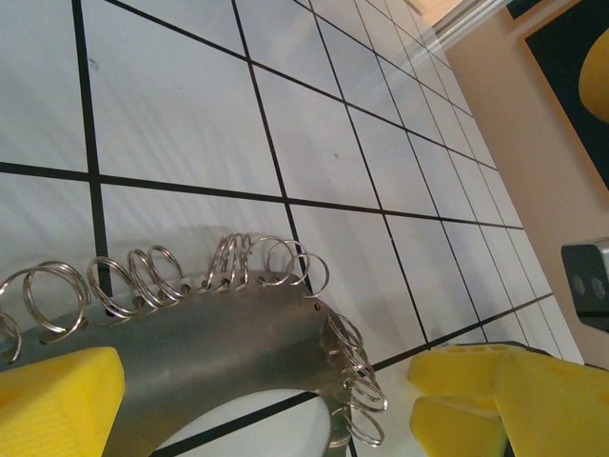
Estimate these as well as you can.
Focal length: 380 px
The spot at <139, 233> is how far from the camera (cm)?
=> 14.6 cm
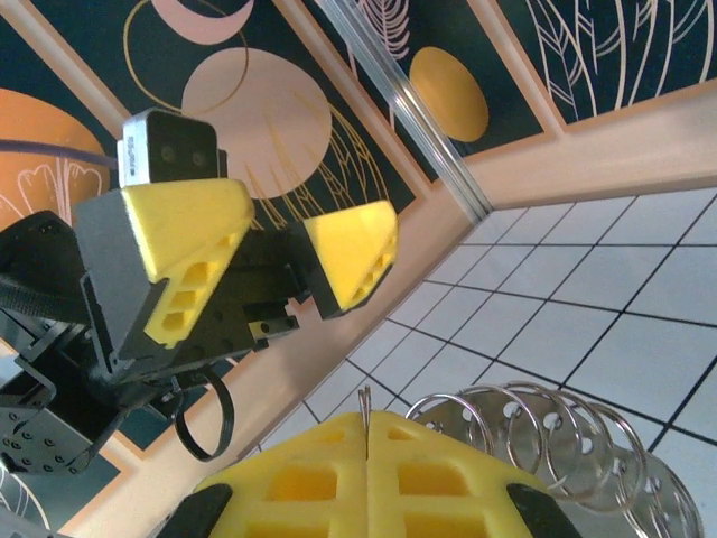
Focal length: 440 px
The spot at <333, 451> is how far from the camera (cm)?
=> 7.4 cm
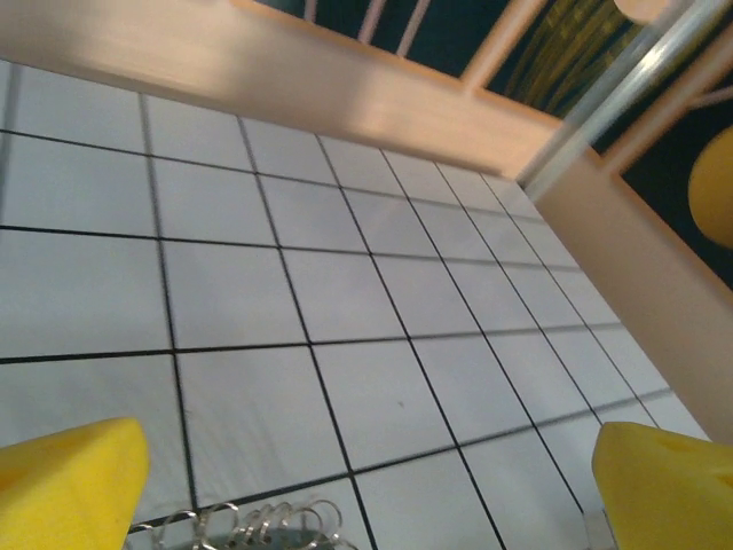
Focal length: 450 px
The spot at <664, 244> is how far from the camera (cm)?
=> 66.8 cm
